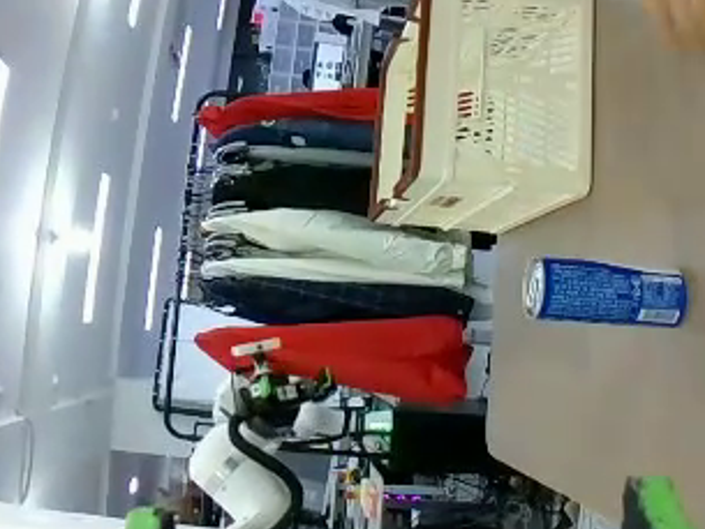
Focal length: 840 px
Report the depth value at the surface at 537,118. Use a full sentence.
The camera sees the surface at 537,118 at a depth of 90 centimetres.

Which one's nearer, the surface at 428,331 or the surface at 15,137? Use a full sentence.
Depth-wise, of the surface at 428,331 and the surface at 15,137, the nearer is the surface at 428,331.

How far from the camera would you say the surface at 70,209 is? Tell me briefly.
The depth of the surface at 70,209 is 501 centimetres.

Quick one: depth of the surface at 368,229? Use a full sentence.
Relative to the camera, the surface at 368,229 sits at a depth of 214 centimetres.

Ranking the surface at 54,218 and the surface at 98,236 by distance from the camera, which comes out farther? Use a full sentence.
In this photo, of the surface at 54,218 and the surface at 98,236, the more distant one is the surface at 98,236.

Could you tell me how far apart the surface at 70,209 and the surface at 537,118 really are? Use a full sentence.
The actual distance between the surface at 70,209 and the surface at 537,118 is close to 456 centimetres.

